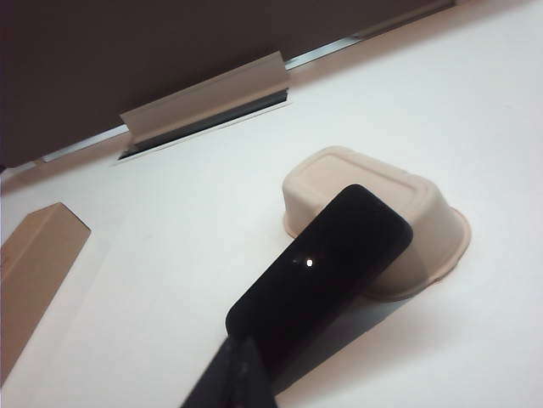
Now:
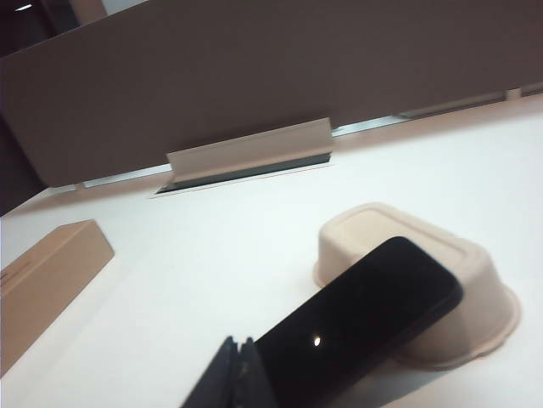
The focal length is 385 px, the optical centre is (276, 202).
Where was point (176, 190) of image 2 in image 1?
[138, 153]
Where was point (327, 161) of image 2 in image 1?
[285, 99]
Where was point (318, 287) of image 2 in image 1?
[290, 238]
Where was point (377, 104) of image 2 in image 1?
[327, 29]
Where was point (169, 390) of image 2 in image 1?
[168, 355]
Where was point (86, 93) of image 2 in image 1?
[18, 64]
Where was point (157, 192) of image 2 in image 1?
[119, 158]
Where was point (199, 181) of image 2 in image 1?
[160, 139]
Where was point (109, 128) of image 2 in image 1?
[53, 98]
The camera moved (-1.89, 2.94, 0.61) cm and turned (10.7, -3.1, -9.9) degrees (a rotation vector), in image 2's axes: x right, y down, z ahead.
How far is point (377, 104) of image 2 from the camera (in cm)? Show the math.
Same point in image 1: (327, 29)
Lens distortion: small
Without the rotation = (327, 29) rotated by (-10.7, 3.1, 9.9) degrees = (366, 120)
Parallax in y = 120 − 104 = 16 px
Pixels from centre = 120 − 202 = -82 px
Depth = (focal length × move down − pixels from centre × move ahead) ÷ parallax = (385 × 2.94 − (-82) × 0.61) ÷ 16 = (1131.9 − (-50.02)) ÷ 16 = 1181.92 ÷ 16 = 73.9 cm
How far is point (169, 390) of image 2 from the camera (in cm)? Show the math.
Same point in image 1: (168, 355)
Lens distortion: small
Without the rotation = (168, 355) rotated by (-10.7, 3.1, 9.9) degrees = (148, 421)
Parallax in y = 421 − 390 = 31 px
Pixels from centre = 421 − 202 = 219 px
Depth = (focal length × move down − pixels from centre × move ahead) ÷ parallax = (385 × 2.94 − 219 × 0.61) ÷ 31 = (1131.9 − 133.59) ÷ 31 = 998.31 ÷ 31 = 32.2 cm
